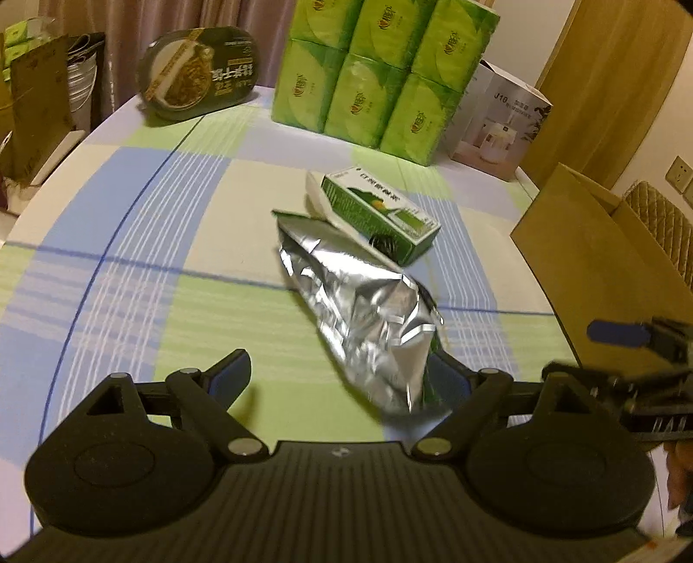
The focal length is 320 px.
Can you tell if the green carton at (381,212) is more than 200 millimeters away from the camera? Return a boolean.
True
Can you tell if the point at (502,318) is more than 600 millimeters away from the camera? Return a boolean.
False
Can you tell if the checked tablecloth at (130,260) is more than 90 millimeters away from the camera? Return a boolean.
True
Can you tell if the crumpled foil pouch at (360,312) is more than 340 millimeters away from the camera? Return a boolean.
False
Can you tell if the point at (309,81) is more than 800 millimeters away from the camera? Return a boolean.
False
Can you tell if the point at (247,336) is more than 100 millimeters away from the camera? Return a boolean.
True
